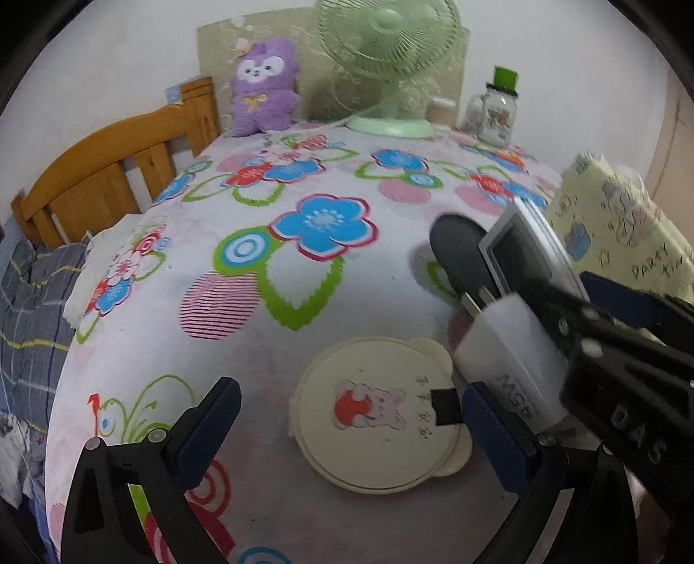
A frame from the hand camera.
### Give an estimate of the distance between the white charger at (508, 360) and the cream bear-shaped lid at (378, 417).
About 0.059 m.

### Find the depth of the white charger at (508, 360).
0.090 m, roughly.

### From the camera's viewpoint, is the point at (427, 136) closer in than the point at (149, 410)?
No.

### What distance is there between the point at (150, 243) and the point at (145, 393)?
It comes to 0.152 m.

### Of the two, the point at (145, 393) and the point at (426, 162), which one is farther back?
The point at (426, 162), I'd say.

